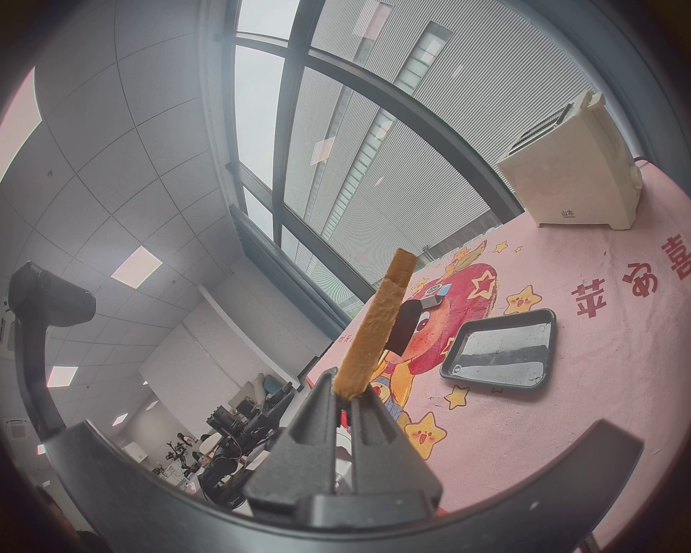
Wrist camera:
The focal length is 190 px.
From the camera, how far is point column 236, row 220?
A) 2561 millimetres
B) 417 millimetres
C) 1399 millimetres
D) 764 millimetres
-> A
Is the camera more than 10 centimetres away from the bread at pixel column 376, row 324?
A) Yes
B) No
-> B
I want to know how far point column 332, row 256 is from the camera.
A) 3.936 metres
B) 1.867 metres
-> B
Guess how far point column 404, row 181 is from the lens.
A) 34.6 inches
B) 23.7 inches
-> A
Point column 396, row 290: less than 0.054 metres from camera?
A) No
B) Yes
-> A
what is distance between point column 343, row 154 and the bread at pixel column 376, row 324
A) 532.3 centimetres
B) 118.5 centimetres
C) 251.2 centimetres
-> B
